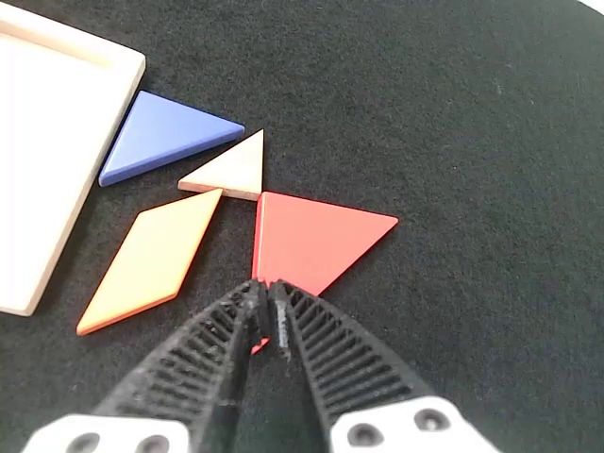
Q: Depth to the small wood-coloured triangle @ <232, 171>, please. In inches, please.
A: 7 in.
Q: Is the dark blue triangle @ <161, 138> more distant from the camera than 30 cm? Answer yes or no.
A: no
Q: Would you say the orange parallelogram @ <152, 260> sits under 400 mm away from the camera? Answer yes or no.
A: yes
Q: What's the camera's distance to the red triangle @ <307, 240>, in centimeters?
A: Approximately 18 cm.
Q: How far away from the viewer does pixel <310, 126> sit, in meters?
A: About 0.21 m from the camera.
